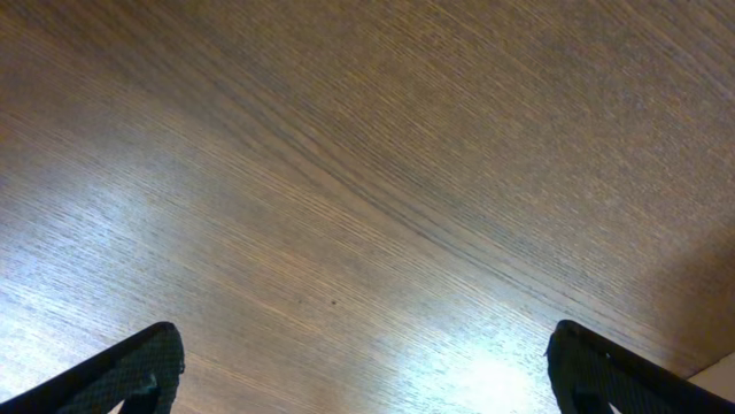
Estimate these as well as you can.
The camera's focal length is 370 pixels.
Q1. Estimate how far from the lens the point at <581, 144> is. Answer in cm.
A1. 23 cm

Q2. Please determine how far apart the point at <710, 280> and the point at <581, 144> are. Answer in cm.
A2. 14 cm

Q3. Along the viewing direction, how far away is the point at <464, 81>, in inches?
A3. 9 in

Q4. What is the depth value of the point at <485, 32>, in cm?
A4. 21 cm

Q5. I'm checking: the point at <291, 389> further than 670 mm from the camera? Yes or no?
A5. no

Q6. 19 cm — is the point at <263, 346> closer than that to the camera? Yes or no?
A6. no

